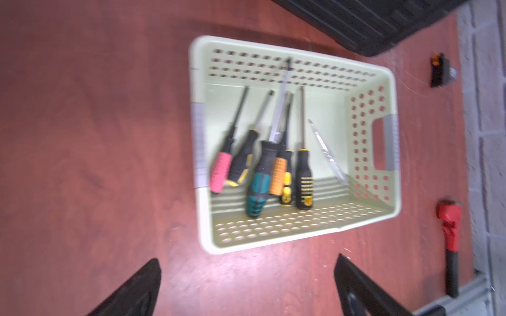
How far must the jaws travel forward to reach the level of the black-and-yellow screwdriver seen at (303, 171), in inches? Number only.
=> 7.3
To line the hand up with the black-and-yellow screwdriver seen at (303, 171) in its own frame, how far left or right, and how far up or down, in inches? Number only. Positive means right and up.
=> (3.4, -2.2)
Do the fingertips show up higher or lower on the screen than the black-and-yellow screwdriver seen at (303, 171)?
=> lower
